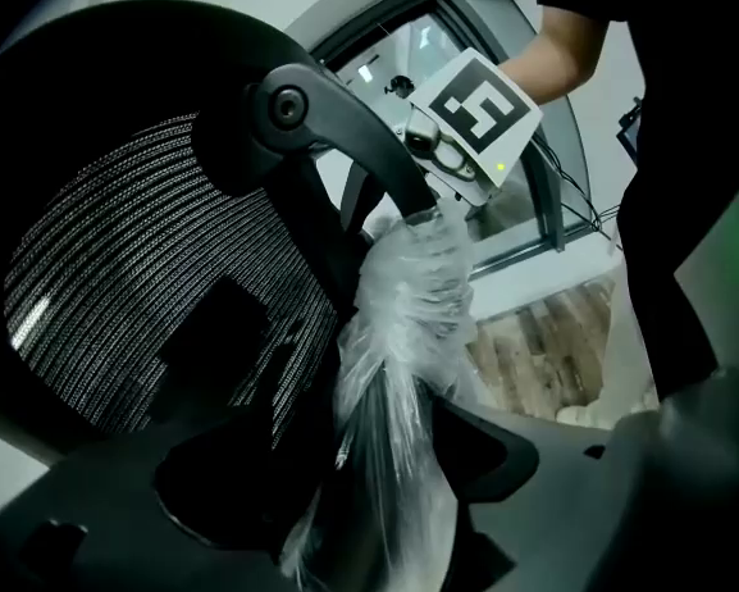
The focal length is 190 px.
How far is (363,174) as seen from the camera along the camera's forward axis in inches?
6.43

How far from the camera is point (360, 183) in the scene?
0.555 ft

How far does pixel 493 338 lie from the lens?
1.09 metres

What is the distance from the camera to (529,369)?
2.648 ft

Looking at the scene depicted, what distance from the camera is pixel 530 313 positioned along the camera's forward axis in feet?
3.22

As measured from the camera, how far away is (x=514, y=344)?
37.83 inches

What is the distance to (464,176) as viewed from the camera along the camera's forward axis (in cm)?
12.9

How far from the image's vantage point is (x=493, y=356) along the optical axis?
1018mm

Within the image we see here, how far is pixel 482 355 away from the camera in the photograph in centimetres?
108.6
